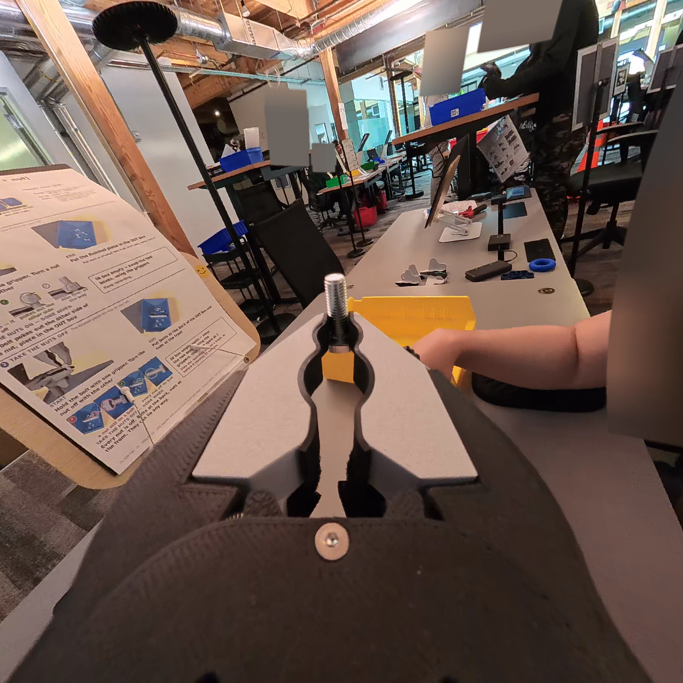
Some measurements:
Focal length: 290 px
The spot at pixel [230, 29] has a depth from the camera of 365.6 centimeters.
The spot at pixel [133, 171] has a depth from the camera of 245.9 centimeters.
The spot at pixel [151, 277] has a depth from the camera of 45.4 centimeters.
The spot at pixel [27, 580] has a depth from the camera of 121.1 centimeters.
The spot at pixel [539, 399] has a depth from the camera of 44.7 centimeters.
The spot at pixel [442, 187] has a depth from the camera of 109.2 centimeters.
